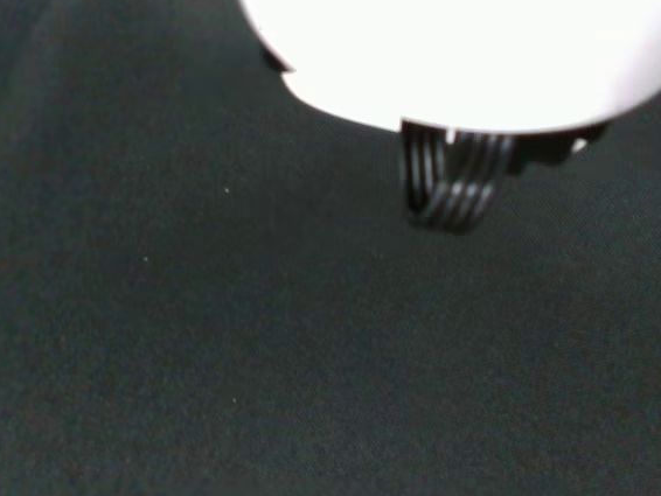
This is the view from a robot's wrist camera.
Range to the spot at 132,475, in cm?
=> 17.9 cm
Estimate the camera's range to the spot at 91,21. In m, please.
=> 0.209 m
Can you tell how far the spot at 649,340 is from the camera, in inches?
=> 6.7 in
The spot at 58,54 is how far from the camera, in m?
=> 0.208 m
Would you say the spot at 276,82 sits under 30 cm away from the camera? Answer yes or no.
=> Yes
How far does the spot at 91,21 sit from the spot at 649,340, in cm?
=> 17.4 cm
